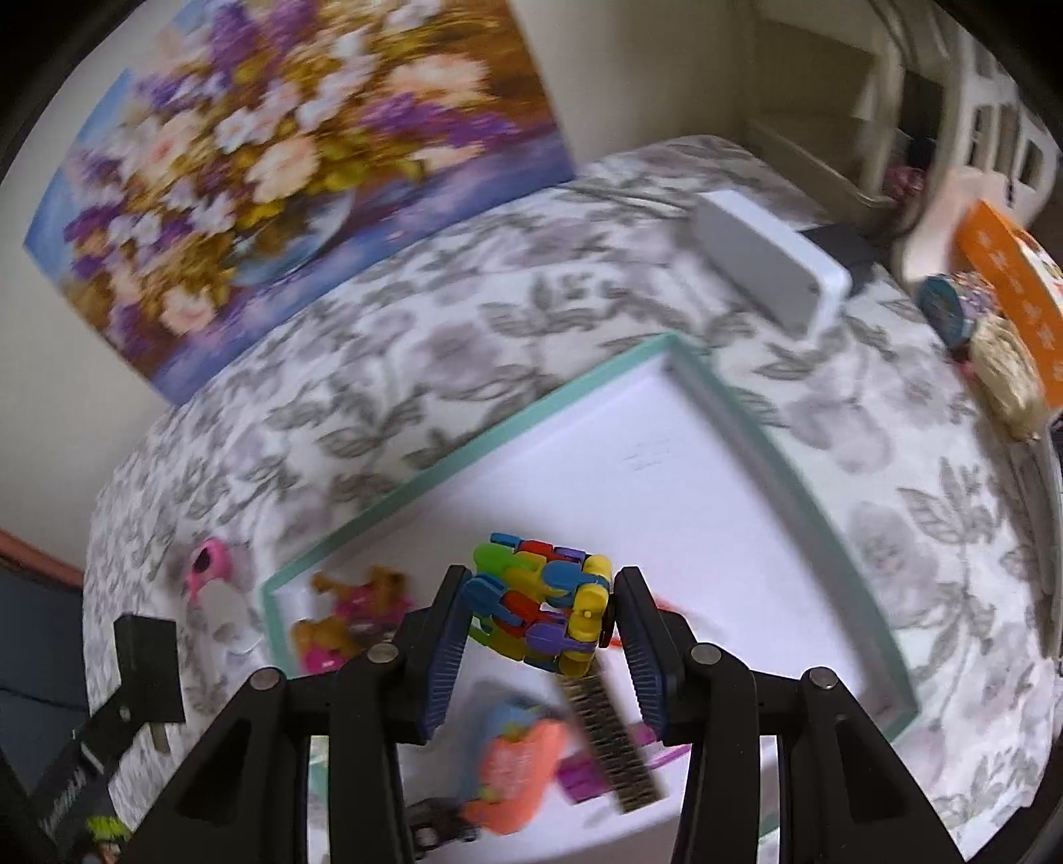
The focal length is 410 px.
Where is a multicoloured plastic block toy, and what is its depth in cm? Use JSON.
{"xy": [537, 598], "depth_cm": 10.6}
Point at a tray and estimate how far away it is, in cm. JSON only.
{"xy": [640, 463], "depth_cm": 20.2}
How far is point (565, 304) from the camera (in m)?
0.257
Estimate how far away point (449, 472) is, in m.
0.208
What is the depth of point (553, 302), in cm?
26.0
